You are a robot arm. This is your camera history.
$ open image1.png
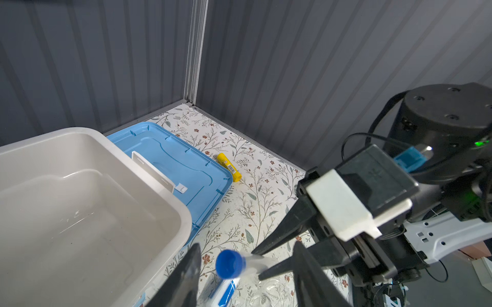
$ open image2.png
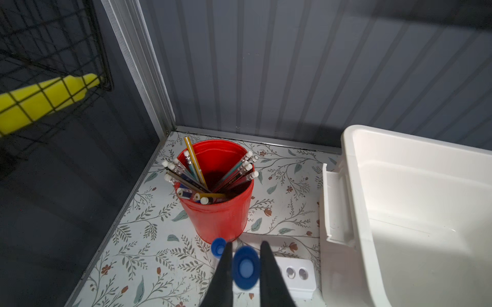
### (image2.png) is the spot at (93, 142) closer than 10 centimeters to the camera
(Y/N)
N

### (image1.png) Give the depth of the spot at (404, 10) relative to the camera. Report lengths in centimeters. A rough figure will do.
It's 41 centimeters away.

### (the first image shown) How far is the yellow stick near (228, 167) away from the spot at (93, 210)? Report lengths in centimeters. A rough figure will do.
Looks like 31 centimeters.

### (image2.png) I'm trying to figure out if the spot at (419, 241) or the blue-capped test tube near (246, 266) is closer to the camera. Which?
The blue-capped test tube near (246, 266) is the nearer one.

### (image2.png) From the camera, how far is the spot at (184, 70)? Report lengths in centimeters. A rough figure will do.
It's about 40 centimeters away.

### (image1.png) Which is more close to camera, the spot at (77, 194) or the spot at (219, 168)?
The spot at (77, 194) is nearer.

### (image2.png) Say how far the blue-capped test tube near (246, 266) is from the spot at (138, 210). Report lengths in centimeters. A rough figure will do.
The distance is about 35 centimeters.

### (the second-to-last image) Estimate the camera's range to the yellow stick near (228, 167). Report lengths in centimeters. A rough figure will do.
51 centimeters or so.

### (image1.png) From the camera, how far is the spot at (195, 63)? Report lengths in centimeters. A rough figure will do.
I'd say 69 centimeters.

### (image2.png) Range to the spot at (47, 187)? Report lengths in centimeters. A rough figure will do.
Estimated at 24 centimeters.

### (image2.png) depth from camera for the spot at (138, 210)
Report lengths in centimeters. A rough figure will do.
I'd say 34 centimeters.

